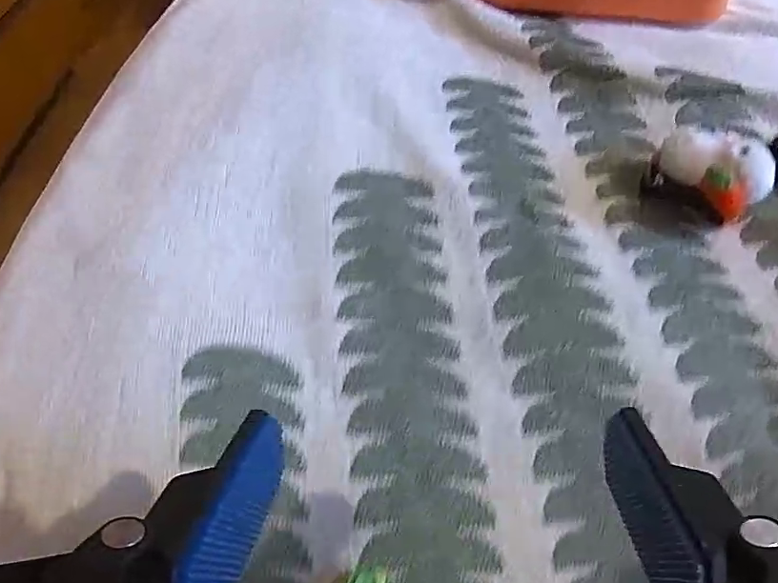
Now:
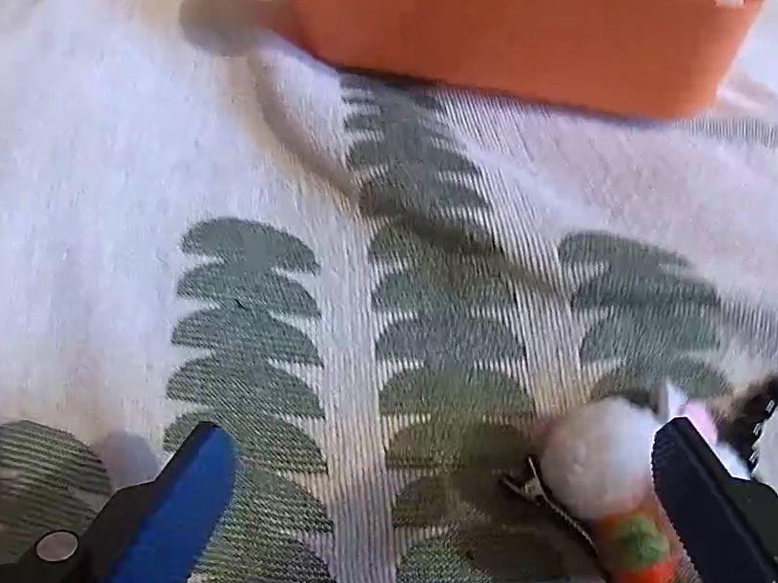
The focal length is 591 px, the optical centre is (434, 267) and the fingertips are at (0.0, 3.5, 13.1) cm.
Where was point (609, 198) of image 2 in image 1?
[675, 58]
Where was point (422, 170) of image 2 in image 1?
[573, 45]
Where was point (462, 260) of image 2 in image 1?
[604, 84]
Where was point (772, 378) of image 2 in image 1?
out of view
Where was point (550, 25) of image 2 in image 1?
out of view
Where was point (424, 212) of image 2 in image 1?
[580, 61]
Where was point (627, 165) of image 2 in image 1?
[681, 45]
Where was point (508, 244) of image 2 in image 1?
[627, 71]
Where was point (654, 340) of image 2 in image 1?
[714, 115]
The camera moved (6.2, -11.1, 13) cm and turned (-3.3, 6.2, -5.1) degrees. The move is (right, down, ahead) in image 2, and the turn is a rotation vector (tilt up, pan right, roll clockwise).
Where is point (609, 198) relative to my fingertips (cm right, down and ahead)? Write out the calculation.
Same point in image 1: (675, 58)
Lens distortion: too large to triangulate
Depth ≈ 20.2 cm
Right of the camera ≈ 6.2 cm
Down from the camera ≈ -2.4 cm
Offset = (right, down, depth) - fingertips = (6.2, -2.4, 20.2) - (0.0, 3.5, 13.1) = (6.2, -5.9, 7.1) cm
Would closing now pinch that exact spot? no
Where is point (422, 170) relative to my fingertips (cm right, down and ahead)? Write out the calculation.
Same point in image 1: (573, 45)
Lens distortion: too large to triangulate
Depth ≈ 19.2 cm
Right of the camera = (x - centre x) * depth / focal length = (422 - 434) * 19.2 / 591 = -0.4 cm
Down from the camera = (y - centre y) * depth / focal length = (170 - 267) * 19.2 / 591 = -3.2 cm
Offset = (right, down, depth) - fingertips = (-0.4, -3.2, 19.2) - (0.0, 3.5, 13.1) = (-0.4, -6.7, 6.1) cm
Would closing now pinch that exact spot? no
